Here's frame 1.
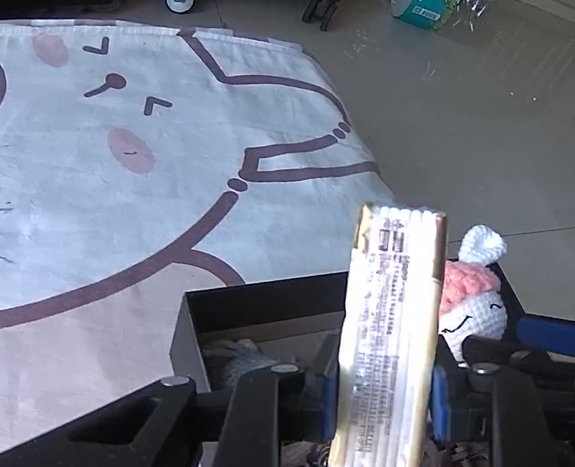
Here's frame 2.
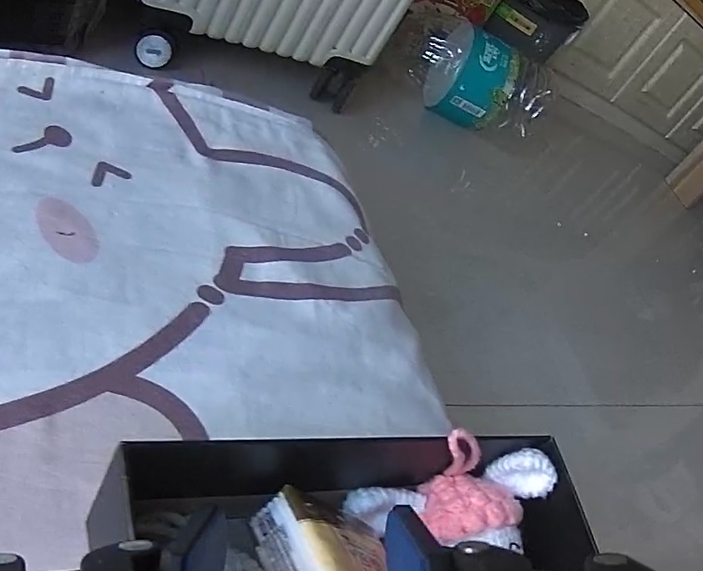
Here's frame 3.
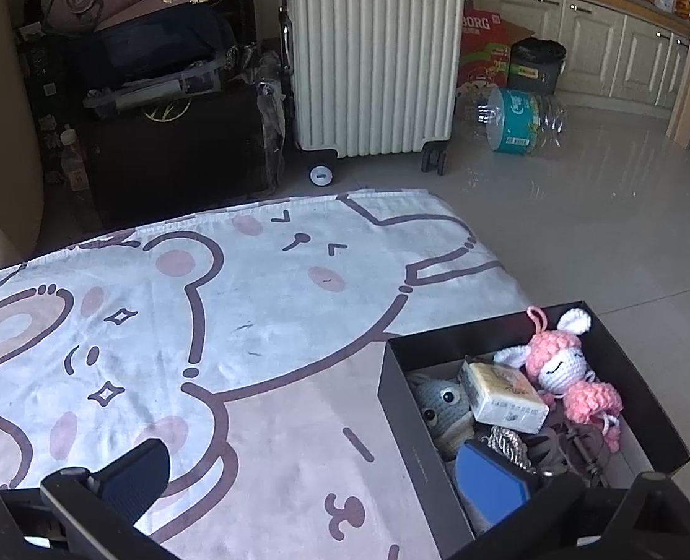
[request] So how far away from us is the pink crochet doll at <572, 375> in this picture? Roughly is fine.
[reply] 0.35 m.
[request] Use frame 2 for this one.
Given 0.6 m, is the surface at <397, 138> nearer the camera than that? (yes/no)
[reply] No.
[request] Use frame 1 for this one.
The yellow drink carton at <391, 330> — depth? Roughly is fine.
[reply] 0.12 m.
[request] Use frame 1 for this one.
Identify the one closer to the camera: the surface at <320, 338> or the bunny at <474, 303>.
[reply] The bunny at <474, 303>.
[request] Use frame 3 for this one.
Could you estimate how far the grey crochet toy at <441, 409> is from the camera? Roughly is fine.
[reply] 0.32 m.
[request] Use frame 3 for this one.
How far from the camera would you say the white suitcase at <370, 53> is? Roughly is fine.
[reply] 0.85 m.
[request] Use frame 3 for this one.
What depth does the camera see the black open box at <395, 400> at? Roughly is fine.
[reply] 0.34 m.
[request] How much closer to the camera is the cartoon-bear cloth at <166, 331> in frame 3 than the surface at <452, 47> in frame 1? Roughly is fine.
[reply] 0.62 m.
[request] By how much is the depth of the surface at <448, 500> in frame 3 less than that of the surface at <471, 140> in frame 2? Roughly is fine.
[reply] 0.83 m.
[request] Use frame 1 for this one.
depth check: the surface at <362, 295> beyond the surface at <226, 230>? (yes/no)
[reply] No.
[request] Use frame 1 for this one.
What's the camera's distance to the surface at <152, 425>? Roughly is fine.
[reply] 0.08 m.
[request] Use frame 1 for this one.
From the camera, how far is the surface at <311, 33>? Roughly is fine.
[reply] 0.87 m.
